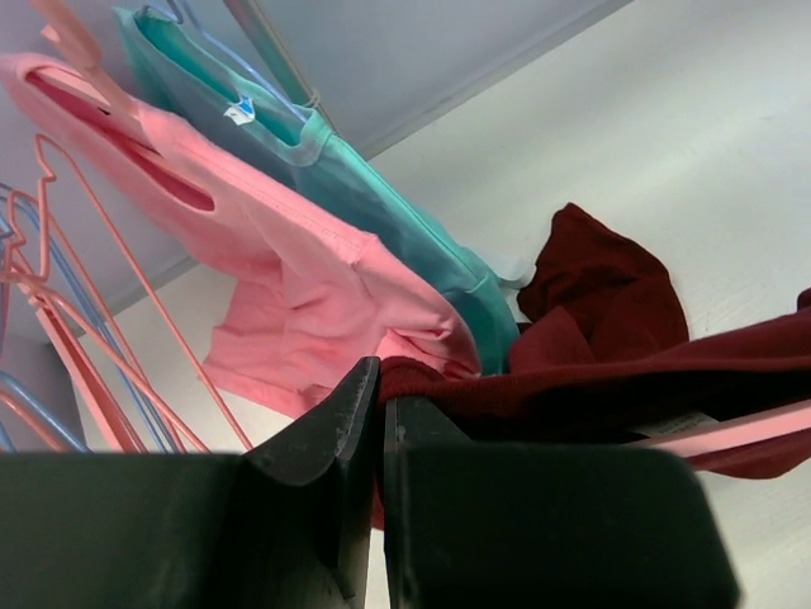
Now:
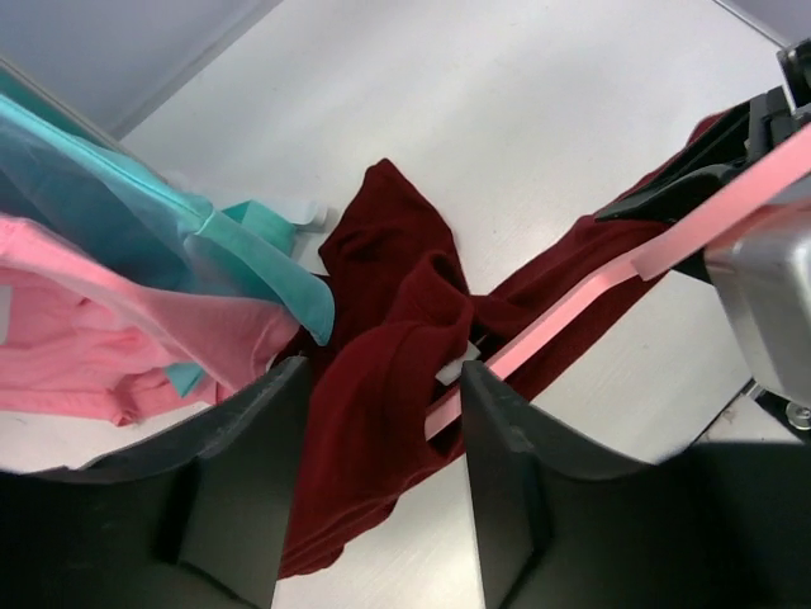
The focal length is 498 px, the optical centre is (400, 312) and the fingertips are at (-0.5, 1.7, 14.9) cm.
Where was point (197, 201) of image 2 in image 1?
[476, 261]
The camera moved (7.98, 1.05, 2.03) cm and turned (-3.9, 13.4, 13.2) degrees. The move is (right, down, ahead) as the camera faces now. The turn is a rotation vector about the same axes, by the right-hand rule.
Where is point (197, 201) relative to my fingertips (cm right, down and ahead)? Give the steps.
In image 1: (476, 261)
Lens distortion: small
Without the rotation = (476, 261) rotated by (3.9, -13.4, -13.2) degrees = (342, 224)
Shift in x = 342 - 197 = 145 px
Pixels from centre = 342 - 400 = -58 px
Depth = (focal length · move right - pixels from centre · move ahead) / shift = (498 · 7.98 - (-58) · 2.03) / 145 = (3974.04 - (-117.74)) / 145 = 4091.78 / 145 = 28.2 cm
Right of the camera = (x - centre x) · depth / focal length = (197 - 400) · 28.2 / 498 = -11.5 cm
Down from the camera = (y - centre y) · depth / focal length = (201 - 312) · 28.2 / 498 = -6.3 cm
From the fingertips = (right, down, depth) - fingertips = (-11.5, -6.3, 28.2) - (-0.5, 1.7, 14.9) = (-11.0, -8.0, 13.3) cm
Between the fingers? no
